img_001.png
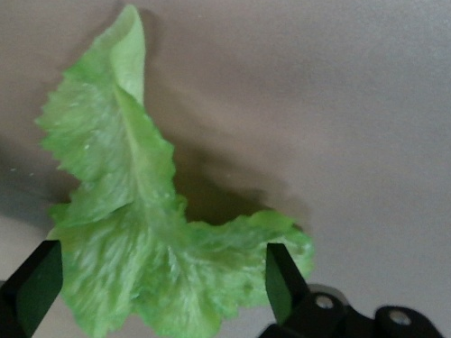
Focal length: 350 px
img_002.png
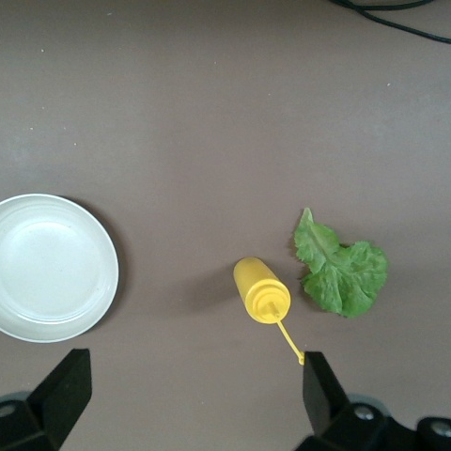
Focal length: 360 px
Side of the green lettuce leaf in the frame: right.
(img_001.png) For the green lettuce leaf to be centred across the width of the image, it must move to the right.
